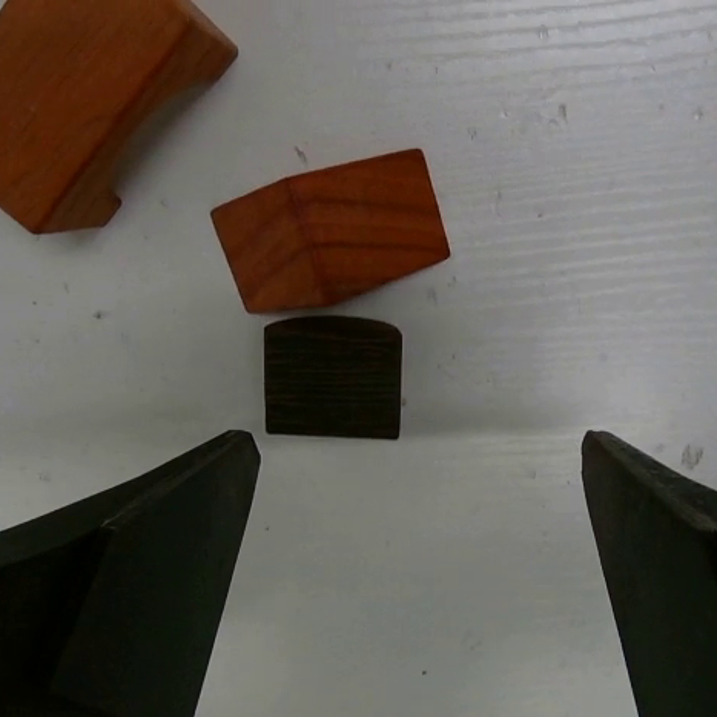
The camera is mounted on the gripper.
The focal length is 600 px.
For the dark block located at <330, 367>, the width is 34 millimetres.
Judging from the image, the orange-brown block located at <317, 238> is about 57 millimetres long.
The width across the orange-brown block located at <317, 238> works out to 29 millimetres.
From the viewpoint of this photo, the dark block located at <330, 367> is 153 millimetres away.
